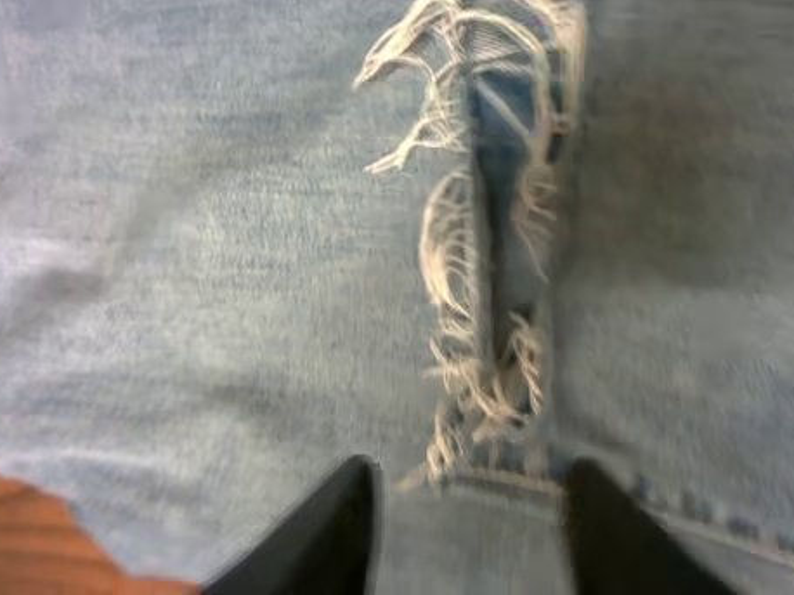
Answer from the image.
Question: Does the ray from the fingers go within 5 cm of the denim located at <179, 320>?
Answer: no

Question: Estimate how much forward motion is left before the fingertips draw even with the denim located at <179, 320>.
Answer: 94 mm

